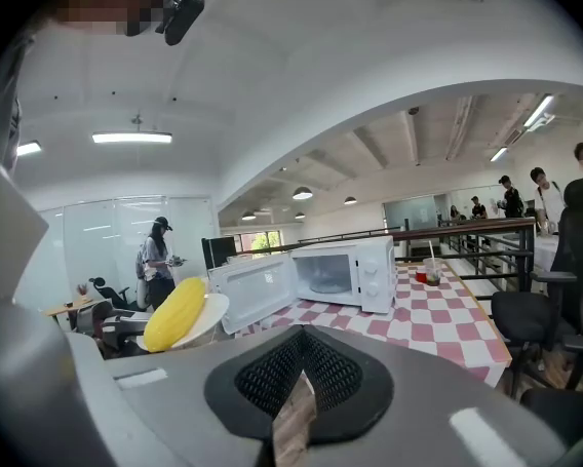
> When you look at this photo, can you tell me which of the two, the surface at [249, 125] or the surface at [321, 250], is positioned farther away from the camera that took it?
surface at [249, 125]
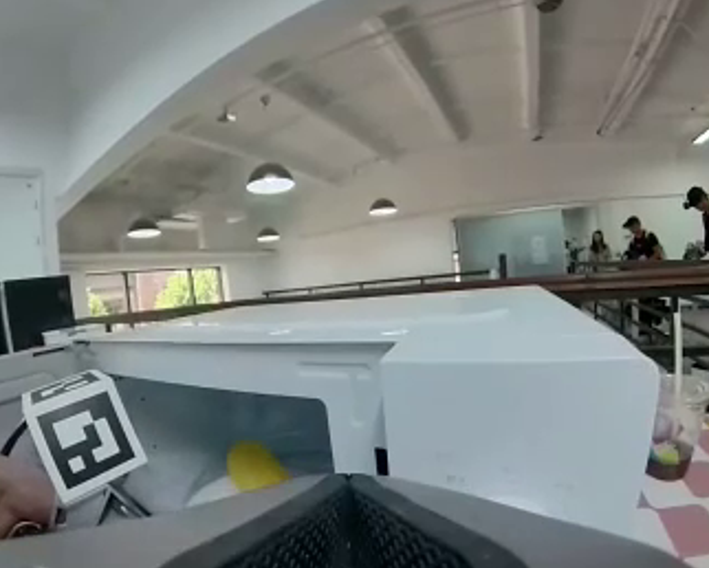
> When you look at this photo, can you tell me which of the two, the surface at [296, 142] or the surface at [633, 384], is positioned farther away from the camera that took it?
surface at [296, 142]
